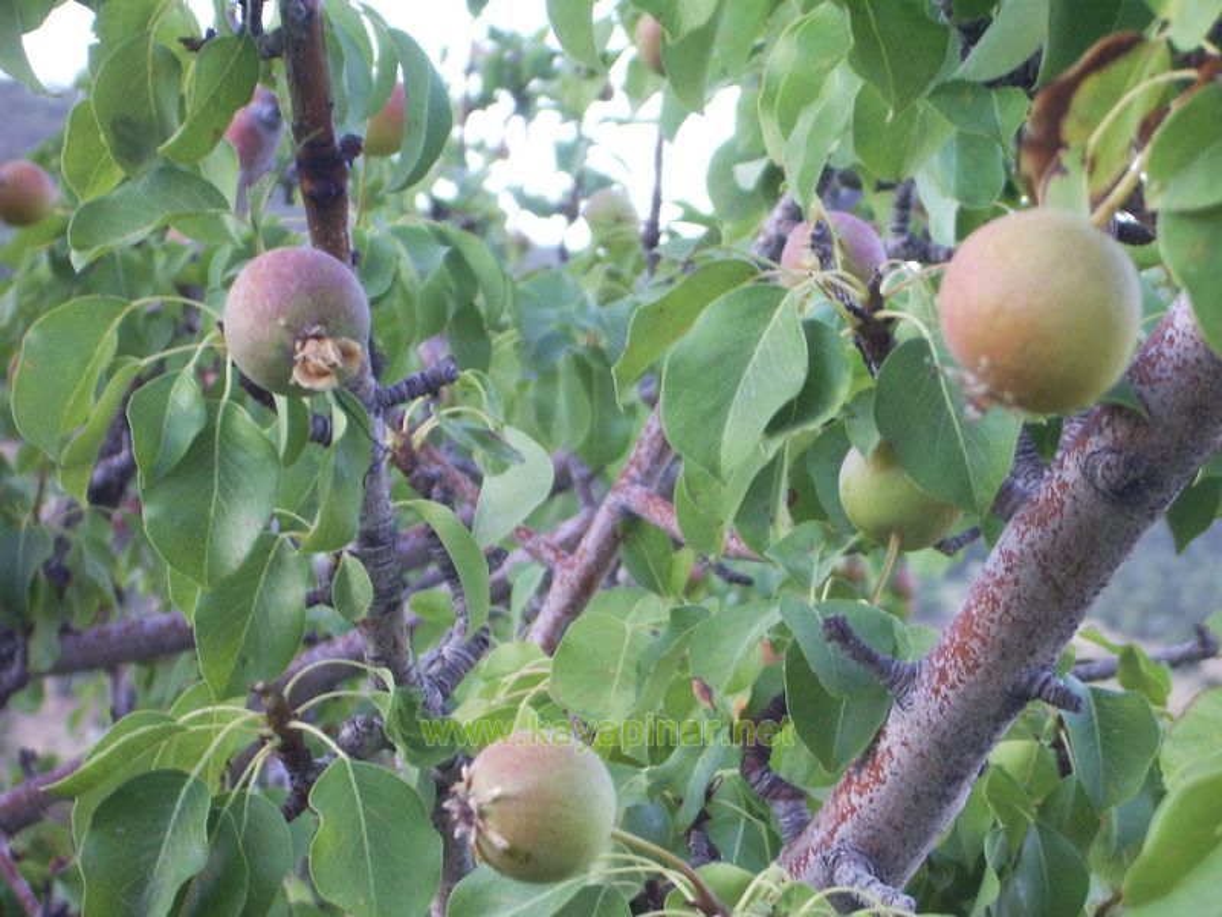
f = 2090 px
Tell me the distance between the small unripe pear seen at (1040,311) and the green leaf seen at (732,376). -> roughly 5 inches
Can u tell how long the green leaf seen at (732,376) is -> roughly 2 inches
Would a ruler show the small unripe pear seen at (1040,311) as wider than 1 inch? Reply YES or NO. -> YES
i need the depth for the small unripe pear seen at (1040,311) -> roughly 17 inches
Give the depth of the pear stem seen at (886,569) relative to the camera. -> roughly 24 inches
